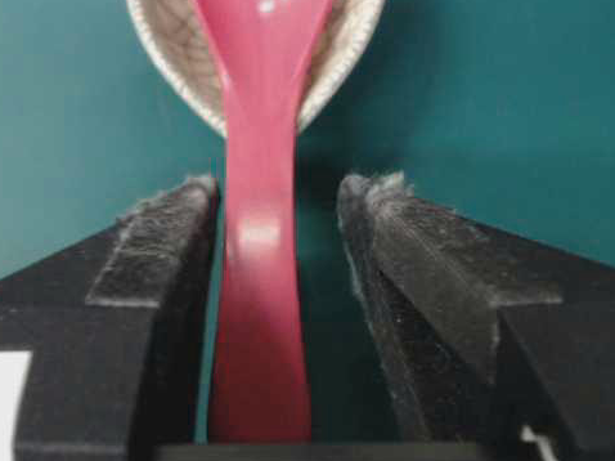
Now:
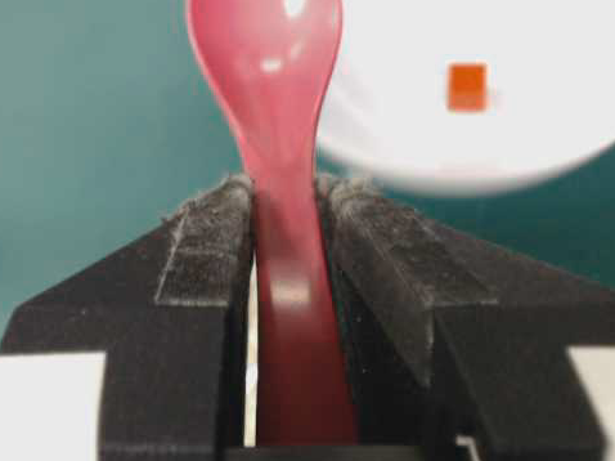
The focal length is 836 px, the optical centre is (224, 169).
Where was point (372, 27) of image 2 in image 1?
out of view
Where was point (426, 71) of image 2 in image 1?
out of view
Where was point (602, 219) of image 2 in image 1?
out of view
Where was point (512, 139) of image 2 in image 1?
out of view
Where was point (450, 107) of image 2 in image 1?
out of view
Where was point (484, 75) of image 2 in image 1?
out of view
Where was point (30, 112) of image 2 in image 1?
out of view
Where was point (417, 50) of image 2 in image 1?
out of view
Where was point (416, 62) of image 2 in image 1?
out of view
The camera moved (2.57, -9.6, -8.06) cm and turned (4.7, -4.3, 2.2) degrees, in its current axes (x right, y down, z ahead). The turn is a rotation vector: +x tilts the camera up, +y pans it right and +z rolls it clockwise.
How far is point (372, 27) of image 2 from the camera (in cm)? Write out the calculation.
In image 1: out of view, so can't triangulate
Depth by eye ≈ 36.0 cm
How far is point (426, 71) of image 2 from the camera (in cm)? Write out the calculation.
In image 1: out of view, so can't triangulate
Depth by eye ≈ 35.0 cm
